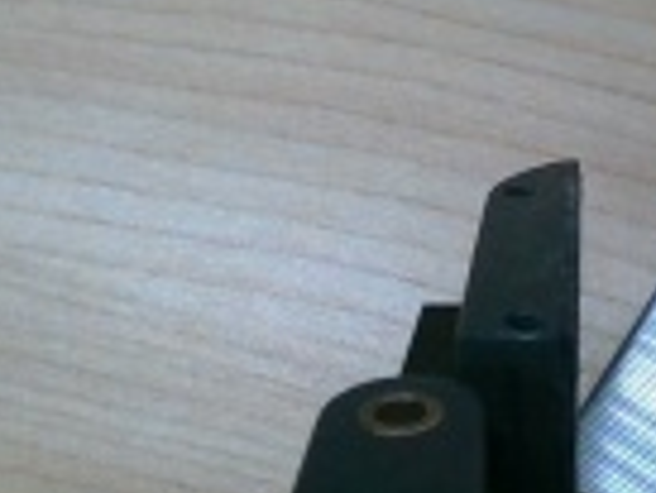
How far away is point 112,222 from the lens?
14.5 centimetres

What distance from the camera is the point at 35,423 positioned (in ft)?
0.453

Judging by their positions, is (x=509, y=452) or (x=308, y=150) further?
(x=308, y=150)

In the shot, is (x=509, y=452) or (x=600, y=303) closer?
(x=509, y=452)

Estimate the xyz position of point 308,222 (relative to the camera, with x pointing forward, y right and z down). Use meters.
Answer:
(0.137, -0.002, -0.003)

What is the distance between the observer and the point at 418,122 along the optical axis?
0.453 feet

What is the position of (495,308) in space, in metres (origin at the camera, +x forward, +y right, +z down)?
(0.076, 0.012, 0.005)

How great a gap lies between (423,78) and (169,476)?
0.191 feet

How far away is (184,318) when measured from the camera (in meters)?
0.138

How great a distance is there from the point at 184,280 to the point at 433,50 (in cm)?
4.4

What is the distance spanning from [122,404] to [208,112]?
40 mm

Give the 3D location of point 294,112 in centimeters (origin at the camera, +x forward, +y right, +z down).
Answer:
(14.4, -0.4, -1.8)

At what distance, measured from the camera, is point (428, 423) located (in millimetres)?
71

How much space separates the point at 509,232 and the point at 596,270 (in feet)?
0.135

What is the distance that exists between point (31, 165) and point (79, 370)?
31 millimetres

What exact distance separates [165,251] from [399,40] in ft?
0.135

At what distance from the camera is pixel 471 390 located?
7.4 cm

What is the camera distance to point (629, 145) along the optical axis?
0.128 meters

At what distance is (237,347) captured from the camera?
0.134m

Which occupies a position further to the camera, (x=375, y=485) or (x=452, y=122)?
(x=452, y=122)

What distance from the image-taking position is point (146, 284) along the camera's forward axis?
0.462 feet
